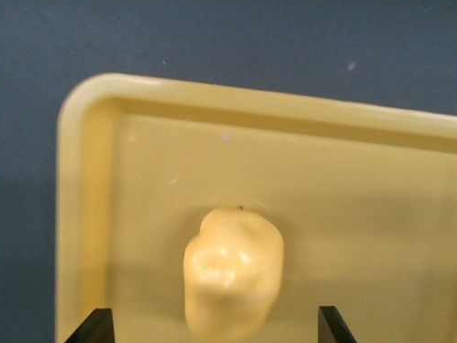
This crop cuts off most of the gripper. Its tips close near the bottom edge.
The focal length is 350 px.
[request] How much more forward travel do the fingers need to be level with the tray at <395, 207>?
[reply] The tray at <395, 207> is 0.096 m ahead.
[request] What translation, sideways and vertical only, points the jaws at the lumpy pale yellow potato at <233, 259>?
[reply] About 0.007 m right and 0.023 m up.
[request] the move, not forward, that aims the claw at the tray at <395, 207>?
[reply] Adjust 0.125 m right and 0.047 m up.
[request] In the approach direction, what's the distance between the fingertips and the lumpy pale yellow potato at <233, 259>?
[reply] About 0.041 m, forward only.
